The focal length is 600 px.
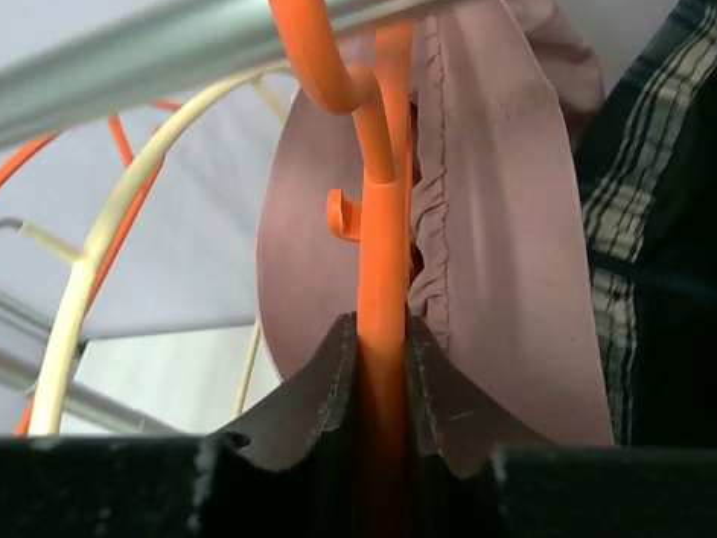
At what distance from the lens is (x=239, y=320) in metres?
0.75

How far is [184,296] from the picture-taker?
2.355 ft

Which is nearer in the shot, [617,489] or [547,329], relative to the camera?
[617,489]

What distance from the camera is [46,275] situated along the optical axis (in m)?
0.72

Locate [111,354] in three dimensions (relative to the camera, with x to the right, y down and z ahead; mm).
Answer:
(-363, 127, 889)

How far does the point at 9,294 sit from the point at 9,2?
45.9 cm

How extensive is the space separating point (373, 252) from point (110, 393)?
93.2 cm

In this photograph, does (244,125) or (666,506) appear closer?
(666,506)

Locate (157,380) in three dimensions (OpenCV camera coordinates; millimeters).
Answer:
(-301, 169, 905)

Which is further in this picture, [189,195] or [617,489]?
[189,195]

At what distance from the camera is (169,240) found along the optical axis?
2.064ft

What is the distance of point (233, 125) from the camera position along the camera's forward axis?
19.25 inches

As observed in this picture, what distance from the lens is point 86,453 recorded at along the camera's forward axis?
0.04m

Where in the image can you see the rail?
(195,28)

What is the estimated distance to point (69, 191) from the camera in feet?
1.94

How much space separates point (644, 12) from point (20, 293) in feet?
2.48

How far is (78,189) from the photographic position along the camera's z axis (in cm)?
58.6

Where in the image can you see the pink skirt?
[498, 241]

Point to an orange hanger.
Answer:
(384,212)

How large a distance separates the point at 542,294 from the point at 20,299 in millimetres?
779
